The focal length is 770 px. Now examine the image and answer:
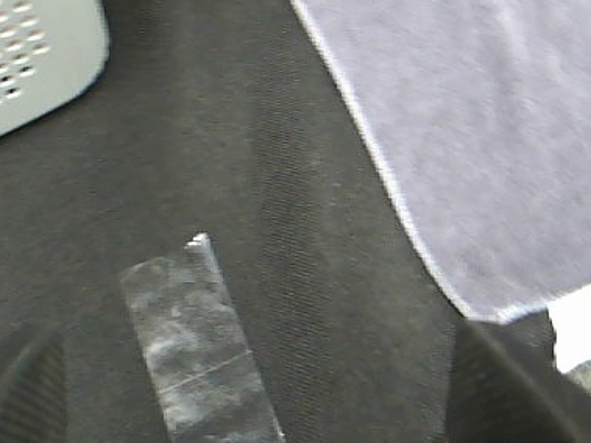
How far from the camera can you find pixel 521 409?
97 millimetres

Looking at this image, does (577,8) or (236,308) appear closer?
(236,308)

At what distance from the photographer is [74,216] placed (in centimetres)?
37.3

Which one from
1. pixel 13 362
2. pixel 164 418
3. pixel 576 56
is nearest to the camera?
pixel 13 362

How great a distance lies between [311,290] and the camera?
358 mm

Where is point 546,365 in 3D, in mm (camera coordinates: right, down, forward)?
(33, 19, 106)

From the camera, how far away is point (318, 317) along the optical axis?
0.353 meters

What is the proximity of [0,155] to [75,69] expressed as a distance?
0.059 metres

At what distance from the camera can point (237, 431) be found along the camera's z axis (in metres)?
0.332

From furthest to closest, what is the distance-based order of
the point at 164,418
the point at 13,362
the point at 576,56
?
the point at 576,56 → the point at 164,418 → the point at 13,362

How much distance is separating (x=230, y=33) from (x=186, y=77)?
37 millimetres

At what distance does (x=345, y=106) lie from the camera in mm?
400

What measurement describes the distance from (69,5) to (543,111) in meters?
0.240

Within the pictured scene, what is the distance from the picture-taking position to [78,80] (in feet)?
1.264

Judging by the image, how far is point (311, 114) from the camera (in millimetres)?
398

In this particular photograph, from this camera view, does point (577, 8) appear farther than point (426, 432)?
Yes

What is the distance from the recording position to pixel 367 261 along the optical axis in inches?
14.35

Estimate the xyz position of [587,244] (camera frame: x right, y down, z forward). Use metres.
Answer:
(0.134, 0.010, 0.366)

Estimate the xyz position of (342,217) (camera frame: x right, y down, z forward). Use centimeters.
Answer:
(2.3, -0.2, 37.4)

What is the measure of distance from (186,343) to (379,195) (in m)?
0.117

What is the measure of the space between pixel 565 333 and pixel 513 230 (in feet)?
0.169

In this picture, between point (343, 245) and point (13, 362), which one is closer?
point (13, 362)

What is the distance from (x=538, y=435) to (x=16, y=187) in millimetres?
334
